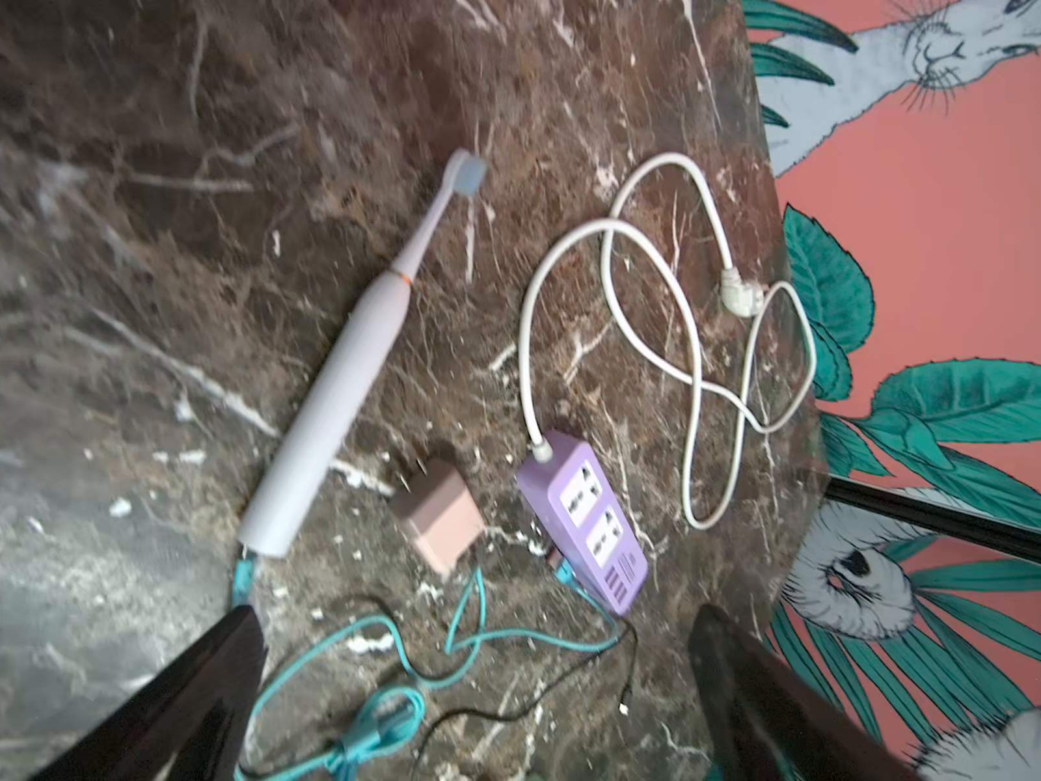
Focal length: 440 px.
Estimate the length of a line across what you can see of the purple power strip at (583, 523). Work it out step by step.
True span: about 5.7 cm
Edge pixels: (553, 542), (618, 502)
Span in pixels = sqrt((618 - 553)^2 + (542 - 502)^2) = 76 px
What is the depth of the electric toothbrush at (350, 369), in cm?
20.3
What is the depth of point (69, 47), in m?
0.153
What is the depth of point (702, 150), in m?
0.394
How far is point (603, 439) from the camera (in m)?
0.366
